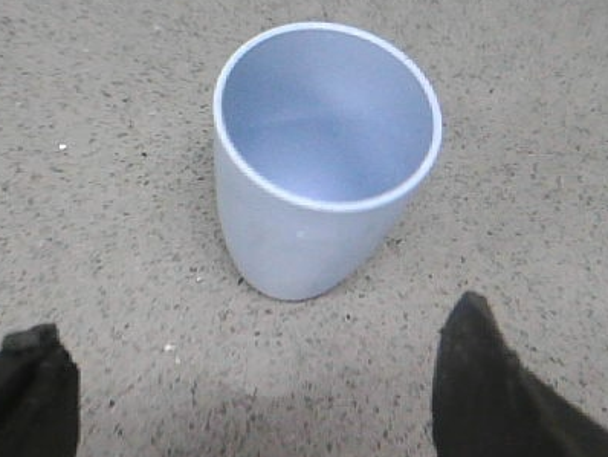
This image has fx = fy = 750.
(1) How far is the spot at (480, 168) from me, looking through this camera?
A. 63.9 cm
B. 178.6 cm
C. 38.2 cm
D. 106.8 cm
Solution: C.
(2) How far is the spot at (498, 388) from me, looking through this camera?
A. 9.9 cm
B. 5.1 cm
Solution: A.
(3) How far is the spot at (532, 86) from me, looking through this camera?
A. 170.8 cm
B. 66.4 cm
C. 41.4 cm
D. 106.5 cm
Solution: C.
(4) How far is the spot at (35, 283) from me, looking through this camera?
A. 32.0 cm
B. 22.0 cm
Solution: A.
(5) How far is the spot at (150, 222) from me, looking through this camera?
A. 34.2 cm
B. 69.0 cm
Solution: A.
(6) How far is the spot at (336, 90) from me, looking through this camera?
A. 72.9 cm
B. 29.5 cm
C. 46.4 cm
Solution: B.
